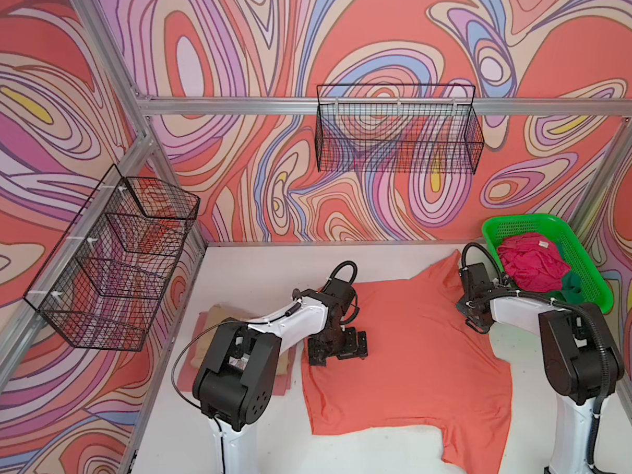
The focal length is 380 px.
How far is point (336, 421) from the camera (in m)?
0.865
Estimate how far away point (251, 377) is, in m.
0.516
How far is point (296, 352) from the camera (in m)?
0.985
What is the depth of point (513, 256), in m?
1.106
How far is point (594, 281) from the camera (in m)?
1.046
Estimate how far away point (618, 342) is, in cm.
103.6
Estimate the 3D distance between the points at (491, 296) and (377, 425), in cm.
38.0
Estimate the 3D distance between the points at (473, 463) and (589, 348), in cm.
38.4
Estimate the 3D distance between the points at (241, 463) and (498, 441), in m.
0.549
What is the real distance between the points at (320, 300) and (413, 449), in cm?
40.4
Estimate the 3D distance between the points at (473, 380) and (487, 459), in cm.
18.3
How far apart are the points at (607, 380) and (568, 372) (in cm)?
5.3
